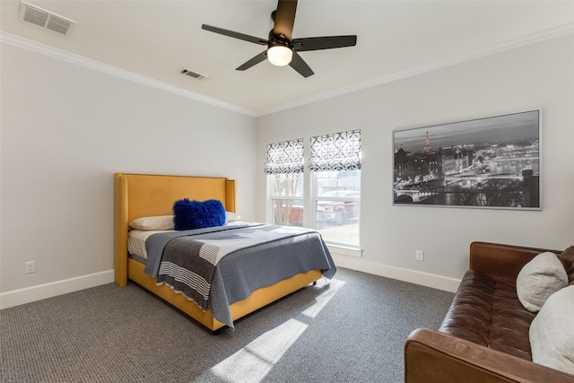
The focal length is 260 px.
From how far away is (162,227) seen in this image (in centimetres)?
319

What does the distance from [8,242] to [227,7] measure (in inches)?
120

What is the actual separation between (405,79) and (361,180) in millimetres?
1377

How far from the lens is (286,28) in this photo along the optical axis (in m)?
1.91

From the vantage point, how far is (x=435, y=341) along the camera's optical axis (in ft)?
3.32

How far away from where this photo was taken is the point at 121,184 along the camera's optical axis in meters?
3.07

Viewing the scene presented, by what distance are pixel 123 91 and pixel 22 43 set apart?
0.92 metres

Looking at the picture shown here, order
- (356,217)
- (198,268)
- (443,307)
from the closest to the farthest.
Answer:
(198,268) → (443,307) → (356,217)

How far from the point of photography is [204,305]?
78.4 inches

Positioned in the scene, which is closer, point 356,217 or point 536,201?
point 536,201

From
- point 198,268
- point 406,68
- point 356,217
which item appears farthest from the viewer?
point 356,217

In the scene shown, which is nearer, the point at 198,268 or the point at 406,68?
the point at 198,268

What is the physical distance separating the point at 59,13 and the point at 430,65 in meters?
3.70

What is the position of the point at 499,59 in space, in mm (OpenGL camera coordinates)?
(2158, 1341, -2639)

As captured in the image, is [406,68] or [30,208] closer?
[30,208]

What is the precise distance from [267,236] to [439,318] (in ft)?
5.76

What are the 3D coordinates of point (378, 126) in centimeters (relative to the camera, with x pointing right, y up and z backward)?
(123, 86, -346)

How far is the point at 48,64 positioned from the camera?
108 inches

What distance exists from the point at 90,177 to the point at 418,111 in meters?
3.98

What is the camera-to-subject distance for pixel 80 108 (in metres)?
2.95

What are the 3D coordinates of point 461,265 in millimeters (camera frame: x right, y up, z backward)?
(1923, -811, -2859)

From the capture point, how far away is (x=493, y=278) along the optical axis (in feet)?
7.21

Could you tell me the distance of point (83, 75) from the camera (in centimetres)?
297
